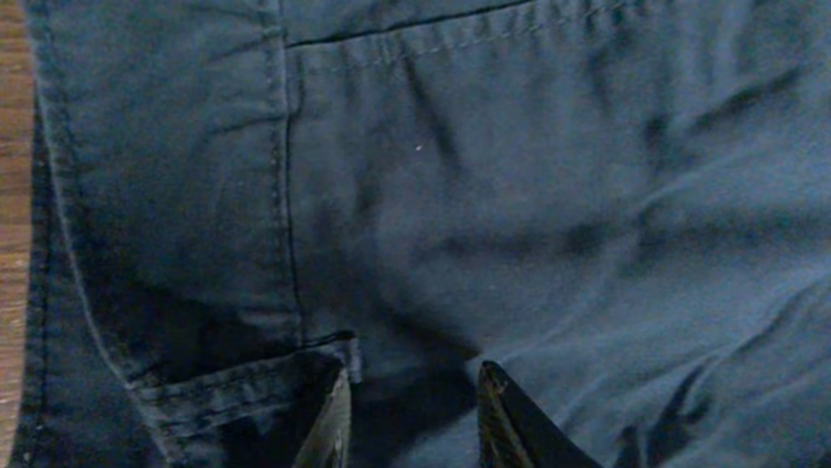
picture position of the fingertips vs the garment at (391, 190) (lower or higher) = lower
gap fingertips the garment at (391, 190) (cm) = 4.5
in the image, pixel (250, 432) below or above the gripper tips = below
